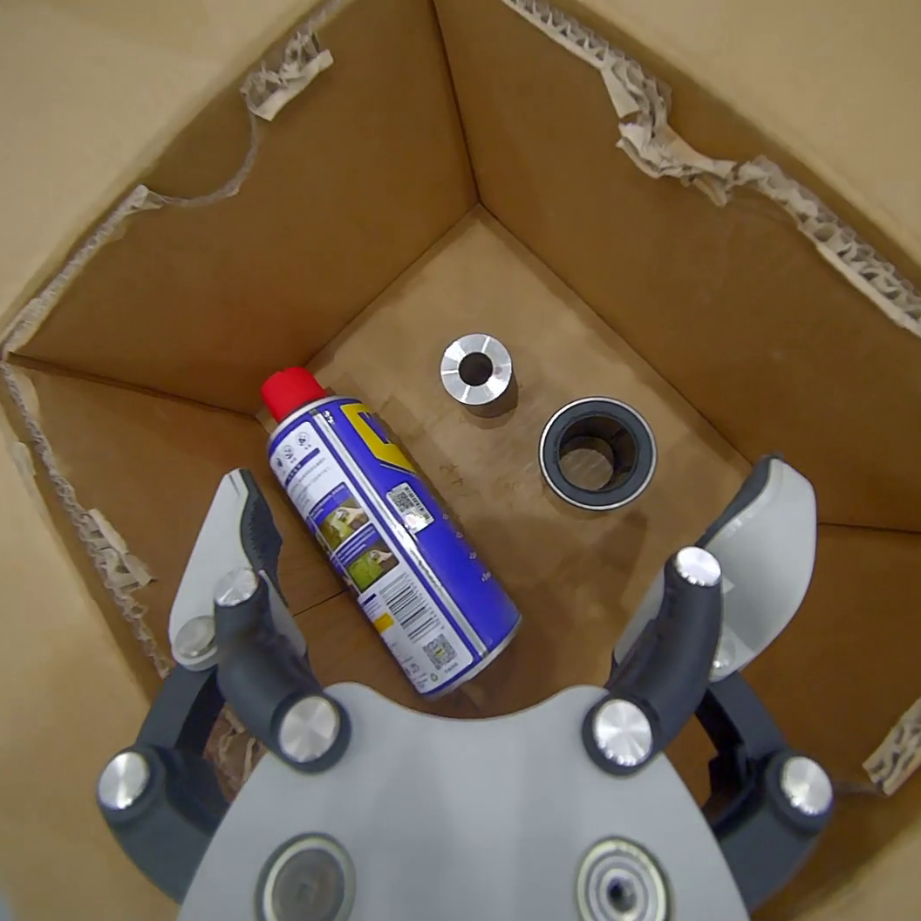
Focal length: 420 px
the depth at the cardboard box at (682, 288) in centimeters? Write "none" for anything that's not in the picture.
17.1 cm.
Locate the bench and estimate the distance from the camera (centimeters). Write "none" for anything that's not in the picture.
none
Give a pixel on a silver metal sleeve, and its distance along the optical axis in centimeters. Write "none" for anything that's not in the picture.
(476, 371), 23.0 cm
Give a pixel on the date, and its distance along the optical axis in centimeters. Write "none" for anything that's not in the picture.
none
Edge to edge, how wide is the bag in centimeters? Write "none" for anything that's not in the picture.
none
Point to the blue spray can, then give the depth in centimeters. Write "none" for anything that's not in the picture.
(389, 531), 20.2 cm
